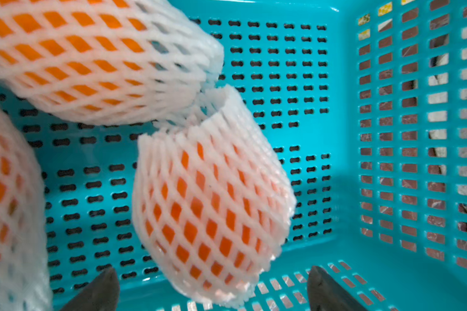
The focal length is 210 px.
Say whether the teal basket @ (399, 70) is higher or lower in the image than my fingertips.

higher

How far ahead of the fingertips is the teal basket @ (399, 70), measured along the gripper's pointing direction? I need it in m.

0.095

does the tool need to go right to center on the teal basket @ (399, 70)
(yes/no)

yes

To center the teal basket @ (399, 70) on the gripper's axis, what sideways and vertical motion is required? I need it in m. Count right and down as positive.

0.132, -0.074

